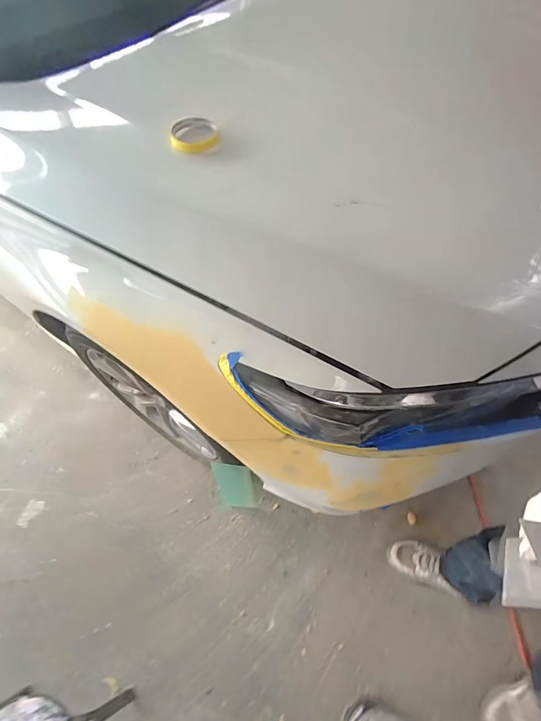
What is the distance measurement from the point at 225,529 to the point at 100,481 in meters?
0.45

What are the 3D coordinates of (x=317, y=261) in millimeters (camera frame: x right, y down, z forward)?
(67, -141, 515)

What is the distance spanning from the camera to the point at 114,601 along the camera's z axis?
40.91 inches

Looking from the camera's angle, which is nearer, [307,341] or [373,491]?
[307,341]

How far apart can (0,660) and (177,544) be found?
0.51 m

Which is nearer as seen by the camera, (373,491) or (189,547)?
(373,491)

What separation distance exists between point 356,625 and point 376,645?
65mm

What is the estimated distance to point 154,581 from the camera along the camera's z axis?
1.07 m

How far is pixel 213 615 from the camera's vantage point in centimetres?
101.5

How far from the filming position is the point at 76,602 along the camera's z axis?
3.402ft

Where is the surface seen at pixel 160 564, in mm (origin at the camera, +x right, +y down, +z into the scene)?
(-336, 618, 1094)

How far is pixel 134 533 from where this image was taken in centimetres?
113.6

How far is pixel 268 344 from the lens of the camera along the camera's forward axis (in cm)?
55.4

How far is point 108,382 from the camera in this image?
45.98 inches

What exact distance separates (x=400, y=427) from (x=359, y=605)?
68.5 cm

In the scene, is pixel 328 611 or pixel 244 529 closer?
pixel 328 611

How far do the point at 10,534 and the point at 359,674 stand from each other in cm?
110.2

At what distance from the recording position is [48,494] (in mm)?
1199

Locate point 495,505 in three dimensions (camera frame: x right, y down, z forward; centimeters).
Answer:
(70.4, 45.3, 112.7)

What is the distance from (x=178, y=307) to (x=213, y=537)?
83.6cm

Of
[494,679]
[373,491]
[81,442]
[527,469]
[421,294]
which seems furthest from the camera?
[81,442]

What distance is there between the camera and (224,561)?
1087 millimetres

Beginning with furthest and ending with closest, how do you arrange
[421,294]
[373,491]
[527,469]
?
1. [527,469]
2. [373,491]
3. [421,294]
